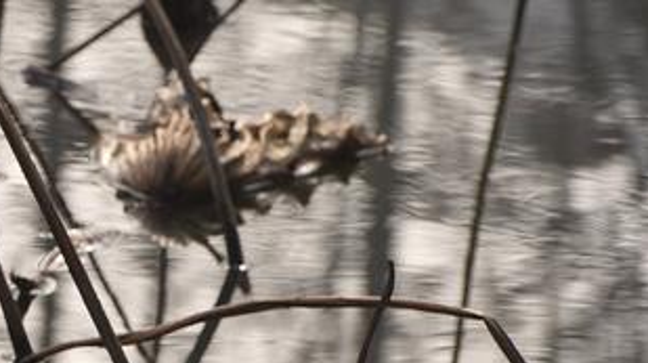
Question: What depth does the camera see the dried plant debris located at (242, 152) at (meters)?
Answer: 3.123 m, roughly.

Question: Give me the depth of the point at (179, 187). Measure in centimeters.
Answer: 308.2 cm.

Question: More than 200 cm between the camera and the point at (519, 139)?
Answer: yes

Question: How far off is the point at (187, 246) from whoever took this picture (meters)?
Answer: Its depth is about 2.989 m.

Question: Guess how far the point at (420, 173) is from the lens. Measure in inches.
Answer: About 124.1 in.

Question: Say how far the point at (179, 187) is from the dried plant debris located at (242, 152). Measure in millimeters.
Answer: ~75 mm

